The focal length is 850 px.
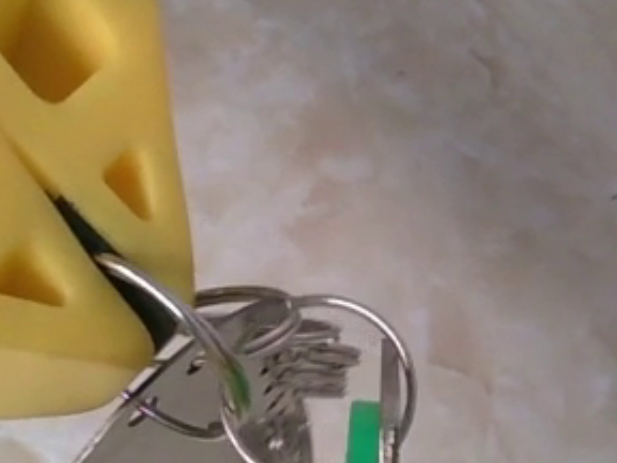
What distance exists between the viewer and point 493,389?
14.34 inches

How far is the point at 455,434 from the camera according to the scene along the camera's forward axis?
0.353 meters

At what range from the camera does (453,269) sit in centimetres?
39.2

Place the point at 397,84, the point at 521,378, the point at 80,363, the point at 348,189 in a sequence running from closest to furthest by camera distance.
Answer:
the point at 80,363, the point at 521,378, the point at 348,189, the point at 397,84

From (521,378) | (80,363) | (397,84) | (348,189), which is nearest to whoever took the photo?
(80,363)

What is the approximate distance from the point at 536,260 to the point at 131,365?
0.345 meters

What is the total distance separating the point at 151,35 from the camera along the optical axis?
8.2 centimetres

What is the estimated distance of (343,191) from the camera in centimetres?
40.9

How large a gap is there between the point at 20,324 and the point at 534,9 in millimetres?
459

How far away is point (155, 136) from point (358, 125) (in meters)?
0.354

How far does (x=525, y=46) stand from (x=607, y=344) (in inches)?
6.99

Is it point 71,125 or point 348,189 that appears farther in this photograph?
point 348,189

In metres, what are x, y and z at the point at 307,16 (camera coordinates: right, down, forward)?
(0.000, -0.116, 0.462)

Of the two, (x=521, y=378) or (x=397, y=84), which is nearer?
(x=521, y=378)

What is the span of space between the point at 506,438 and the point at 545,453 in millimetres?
18

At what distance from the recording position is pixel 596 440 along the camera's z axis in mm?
356

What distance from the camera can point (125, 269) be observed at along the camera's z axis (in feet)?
0.244

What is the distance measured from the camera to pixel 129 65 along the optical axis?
0.079 meters

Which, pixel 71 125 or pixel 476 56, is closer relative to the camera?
pixel 71 125

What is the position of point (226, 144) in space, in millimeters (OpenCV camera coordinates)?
(-40, -42, 417)

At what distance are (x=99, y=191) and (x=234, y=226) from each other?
32.1cm

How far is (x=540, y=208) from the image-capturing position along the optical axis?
0.412 metres

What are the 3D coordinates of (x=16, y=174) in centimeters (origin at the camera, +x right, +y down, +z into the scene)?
(-2.3, -0.4, 6.9)
